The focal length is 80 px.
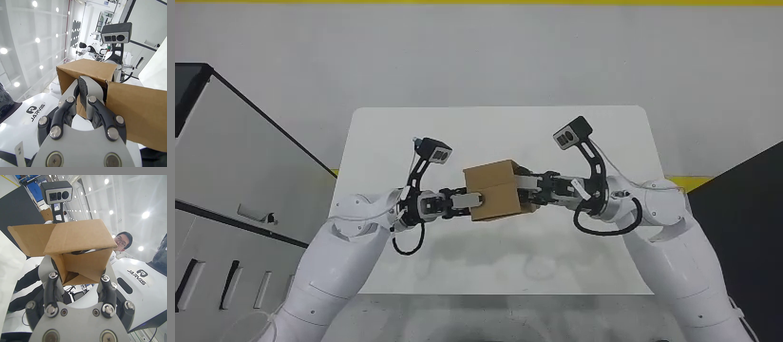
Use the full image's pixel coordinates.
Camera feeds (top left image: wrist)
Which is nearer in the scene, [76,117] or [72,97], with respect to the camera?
[72,97]

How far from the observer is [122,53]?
23.0cm

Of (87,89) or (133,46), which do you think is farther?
(133,46)

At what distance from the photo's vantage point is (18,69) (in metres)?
3.61

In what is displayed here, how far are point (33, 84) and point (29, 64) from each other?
47.77 inches

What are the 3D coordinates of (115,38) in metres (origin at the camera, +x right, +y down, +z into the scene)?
(0.077, -0.108, 0.174)

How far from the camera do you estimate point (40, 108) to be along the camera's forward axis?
30.2 cm

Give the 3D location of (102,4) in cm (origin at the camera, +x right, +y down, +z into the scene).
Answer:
(126.6, -536.8, 471.8)

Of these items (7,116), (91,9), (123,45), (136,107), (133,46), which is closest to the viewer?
(136,107)

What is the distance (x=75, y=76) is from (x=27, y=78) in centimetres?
492.5

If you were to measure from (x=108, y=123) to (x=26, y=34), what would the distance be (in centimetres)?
476.3

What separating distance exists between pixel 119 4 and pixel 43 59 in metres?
5.89

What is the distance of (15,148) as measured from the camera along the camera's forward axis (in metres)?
0.22

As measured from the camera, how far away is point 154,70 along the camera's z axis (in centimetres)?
43.9

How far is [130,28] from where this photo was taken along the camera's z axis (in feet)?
0.48

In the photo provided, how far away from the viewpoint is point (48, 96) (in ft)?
1.26

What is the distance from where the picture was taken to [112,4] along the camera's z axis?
178.12 inches
